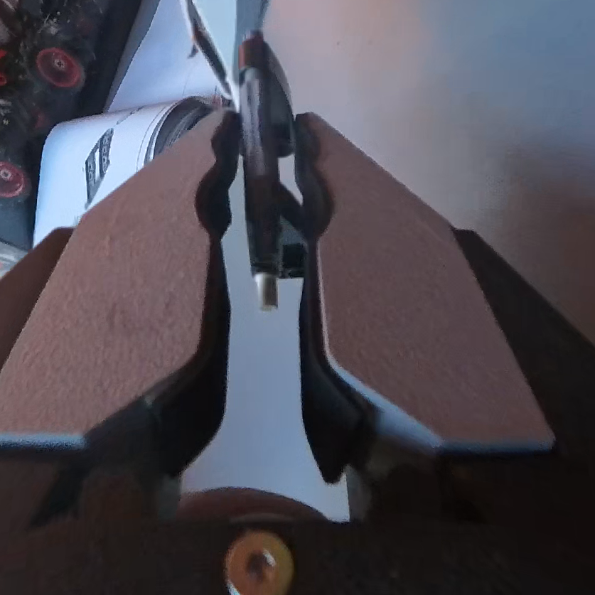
Compute the depth of the point at [586, 465] in camera coordinates. In mm, please.
69
Can you tell me whether the point at [487, 324] or the point at [204, 457] is closer to the camera?
point at [487, 324]
Tell me the distance from the camera to the point at [269, 451]. In mm, please.
186
Is it the point at [472, 546] or the point at [411, 181] that's farther from the camera?
point at [411, 181]
Compute the depth of the point at [346, 370] in camera coordinates. In mm, please.
75
